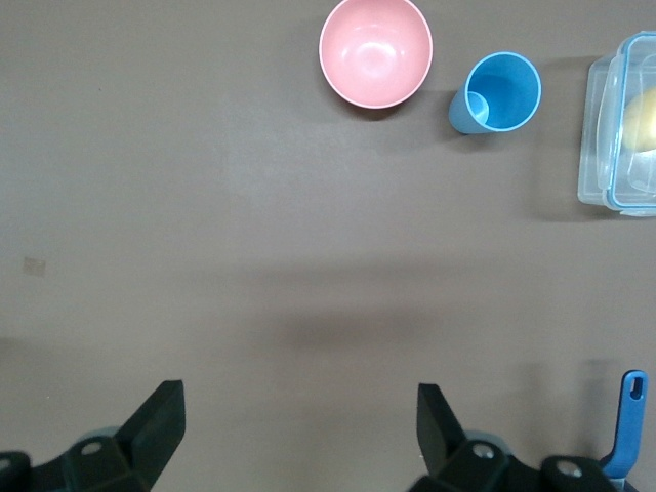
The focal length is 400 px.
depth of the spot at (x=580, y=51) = 52.6 cm
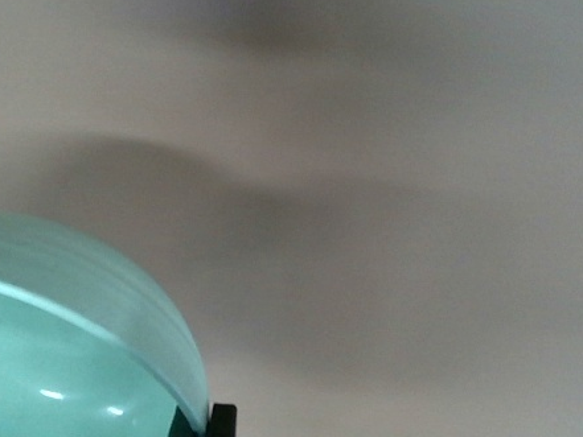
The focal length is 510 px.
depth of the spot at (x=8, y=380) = 17.6 cm
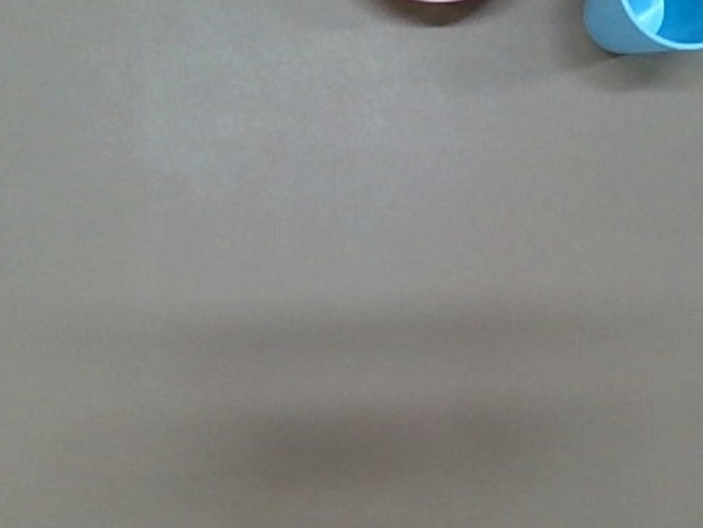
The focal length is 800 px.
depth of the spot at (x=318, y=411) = 56.5 cm
